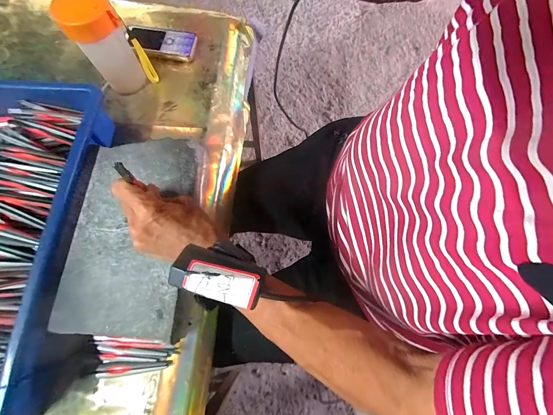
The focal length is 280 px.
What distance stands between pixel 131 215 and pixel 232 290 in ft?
0.392

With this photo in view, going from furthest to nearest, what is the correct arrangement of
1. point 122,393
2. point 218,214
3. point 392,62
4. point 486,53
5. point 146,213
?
point 392,62
point 218,214
point 122,393
point 146,213
point 486,53

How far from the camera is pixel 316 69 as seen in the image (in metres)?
1.155

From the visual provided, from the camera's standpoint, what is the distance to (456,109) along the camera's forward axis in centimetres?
18.7

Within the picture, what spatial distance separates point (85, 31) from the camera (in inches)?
13.82

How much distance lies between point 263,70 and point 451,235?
1.162m

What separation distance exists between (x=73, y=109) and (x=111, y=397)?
386mm

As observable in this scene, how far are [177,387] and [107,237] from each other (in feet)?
0.644

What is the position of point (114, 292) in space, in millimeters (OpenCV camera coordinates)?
(-179, 94, 306)

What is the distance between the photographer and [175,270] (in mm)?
207

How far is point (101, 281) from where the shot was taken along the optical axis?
31.0 centimetres

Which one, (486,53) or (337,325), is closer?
(486,53)

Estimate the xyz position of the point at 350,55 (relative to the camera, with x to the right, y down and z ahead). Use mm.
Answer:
(309, -635, 1159)

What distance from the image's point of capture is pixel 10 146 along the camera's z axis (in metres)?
0.358

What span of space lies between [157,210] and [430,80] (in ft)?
0.802

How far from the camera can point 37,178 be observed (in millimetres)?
352

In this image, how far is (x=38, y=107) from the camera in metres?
0.395

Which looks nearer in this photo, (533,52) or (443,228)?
(533,52)

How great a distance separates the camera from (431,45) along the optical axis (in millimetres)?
1199

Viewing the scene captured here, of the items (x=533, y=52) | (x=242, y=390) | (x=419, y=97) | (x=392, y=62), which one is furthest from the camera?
(x=392, y=62)

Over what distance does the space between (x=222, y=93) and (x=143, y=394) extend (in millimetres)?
445

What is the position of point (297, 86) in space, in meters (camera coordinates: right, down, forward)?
(0.086, -0.503, 1.147)
